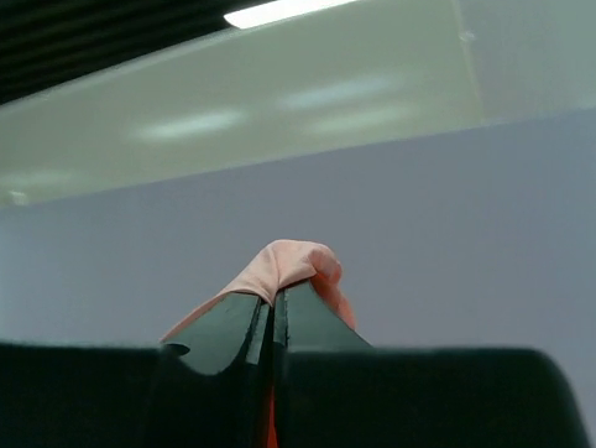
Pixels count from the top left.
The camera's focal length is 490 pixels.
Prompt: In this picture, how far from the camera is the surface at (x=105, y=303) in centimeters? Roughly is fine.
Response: 74

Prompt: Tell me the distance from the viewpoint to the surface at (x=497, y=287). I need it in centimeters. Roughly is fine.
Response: 59

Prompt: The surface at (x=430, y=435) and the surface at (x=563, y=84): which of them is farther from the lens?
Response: surface at (x=563, y=84)

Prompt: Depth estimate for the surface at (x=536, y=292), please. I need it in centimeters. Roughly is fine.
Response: 58

